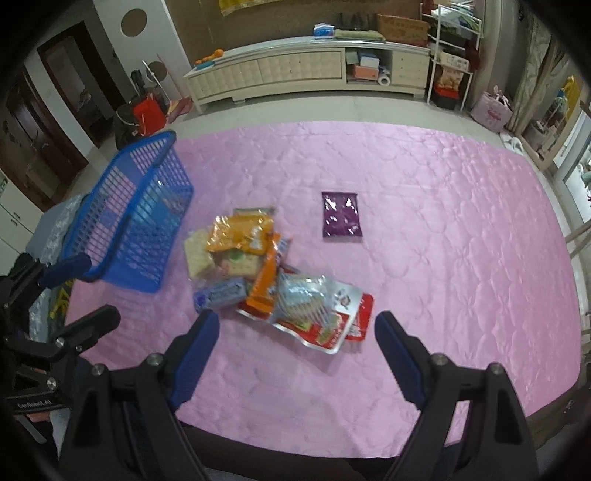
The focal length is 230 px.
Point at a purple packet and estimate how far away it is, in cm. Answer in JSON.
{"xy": [342, 215], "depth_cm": 31.3}
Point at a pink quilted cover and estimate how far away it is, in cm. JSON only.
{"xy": [462, 241], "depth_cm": 27.1}
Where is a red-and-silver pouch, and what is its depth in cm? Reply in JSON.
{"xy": [332, 326], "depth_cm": 23.8}
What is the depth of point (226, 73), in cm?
114.6
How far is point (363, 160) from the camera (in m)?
0.363
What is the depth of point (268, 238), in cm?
30.0
